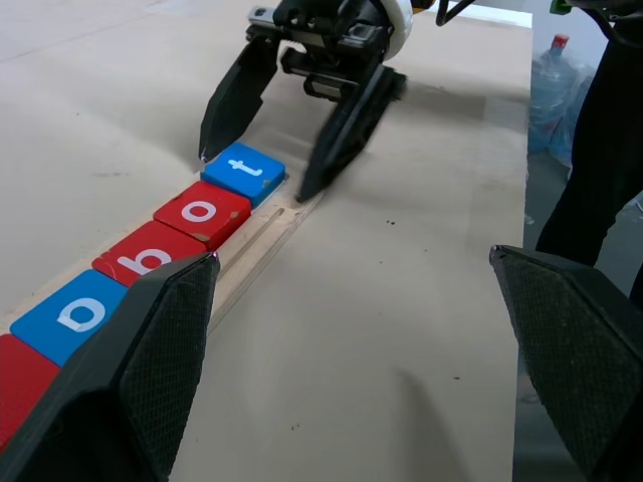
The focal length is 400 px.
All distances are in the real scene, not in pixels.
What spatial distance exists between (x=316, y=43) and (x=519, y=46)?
1.139 ft

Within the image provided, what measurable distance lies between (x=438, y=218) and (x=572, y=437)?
5.44 inches

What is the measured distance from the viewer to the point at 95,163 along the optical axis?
21.2 cm

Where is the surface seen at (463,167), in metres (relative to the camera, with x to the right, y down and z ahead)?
(0.085, -0.046, 0.238)

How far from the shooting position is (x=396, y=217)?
19.7cm

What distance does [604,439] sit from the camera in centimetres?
6.3

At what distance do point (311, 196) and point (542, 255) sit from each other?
0.125 meters

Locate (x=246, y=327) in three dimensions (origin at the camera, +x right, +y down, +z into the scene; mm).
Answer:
(-29, 32, 145)

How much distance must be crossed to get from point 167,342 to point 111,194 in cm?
15.3

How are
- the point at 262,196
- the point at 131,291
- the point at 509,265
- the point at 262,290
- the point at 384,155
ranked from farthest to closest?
the point at 384,155, the point at 262,196, the point at 262,290, the point at 509,265, the point at 131,291

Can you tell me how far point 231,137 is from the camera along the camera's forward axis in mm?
224

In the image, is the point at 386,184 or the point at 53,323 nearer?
the point at 53,323

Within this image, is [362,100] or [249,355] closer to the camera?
[249,355]

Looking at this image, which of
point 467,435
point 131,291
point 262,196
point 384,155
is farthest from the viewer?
point 384,155

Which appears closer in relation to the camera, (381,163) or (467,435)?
(467,435)

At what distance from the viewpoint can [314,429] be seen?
0.120 m

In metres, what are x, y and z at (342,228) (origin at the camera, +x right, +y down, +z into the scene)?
(0.009, -0.007, 0.189)

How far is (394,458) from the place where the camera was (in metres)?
0.116

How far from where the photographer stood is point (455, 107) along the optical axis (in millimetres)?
300

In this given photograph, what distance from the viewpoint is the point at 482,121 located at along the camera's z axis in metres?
0.287

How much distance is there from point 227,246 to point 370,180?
90 mm

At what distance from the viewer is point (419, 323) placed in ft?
0.498

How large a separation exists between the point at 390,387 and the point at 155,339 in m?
0.090
